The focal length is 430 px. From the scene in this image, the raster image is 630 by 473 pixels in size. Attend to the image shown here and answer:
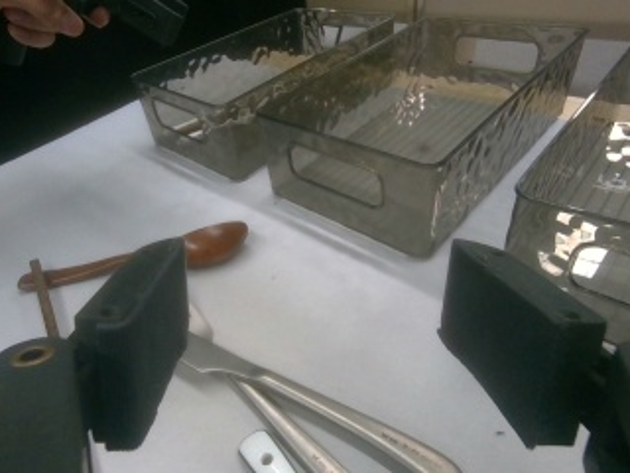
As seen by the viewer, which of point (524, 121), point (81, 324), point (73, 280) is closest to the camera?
point (81, 324)

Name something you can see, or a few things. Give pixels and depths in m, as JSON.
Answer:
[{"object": "brown chopstick", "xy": [44, 296], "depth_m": 0.294}, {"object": "wooden spoon", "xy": [195, 245], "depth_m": 0.302}]

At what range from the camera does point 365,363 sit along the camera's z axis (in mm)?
245

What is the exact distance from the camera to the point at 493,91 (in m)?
0.459

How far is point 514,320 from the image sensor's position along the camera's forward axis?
0.079 meters

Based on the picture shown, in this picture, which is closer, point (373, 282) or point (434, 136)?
point (373, 282)

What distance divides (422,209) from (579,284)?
0.090 m

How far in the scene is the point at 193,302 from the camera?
0.948 feet

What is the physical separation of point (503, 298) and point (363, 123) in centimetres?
38.2

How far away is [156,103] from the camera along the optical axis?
1.367ft

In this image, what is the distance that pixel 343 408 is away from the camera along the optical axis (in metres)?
0.217

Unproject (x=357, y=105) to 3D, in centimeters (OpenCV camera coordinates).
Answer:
(4.1, -12.8, 42.3)

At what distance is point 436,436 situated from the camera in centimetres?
21.2

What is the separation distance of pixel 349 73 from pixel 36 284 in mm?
318

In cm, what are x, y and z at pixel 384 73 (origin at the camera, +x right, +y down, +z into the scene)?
(7.0, -16.5, 44.2)

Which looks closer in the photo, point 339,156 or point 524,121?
point 339,156

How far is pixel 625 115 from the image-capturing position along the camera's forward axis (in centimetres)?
39.5

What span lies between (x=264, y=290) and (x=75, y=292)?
0.475 feet
